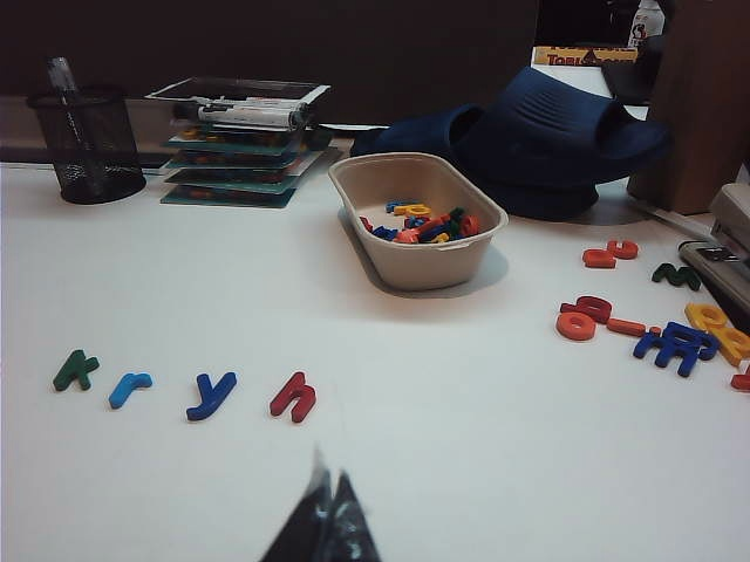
The TCP must translate sideways to align with the beige tray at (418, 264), by 1 inch to the right.
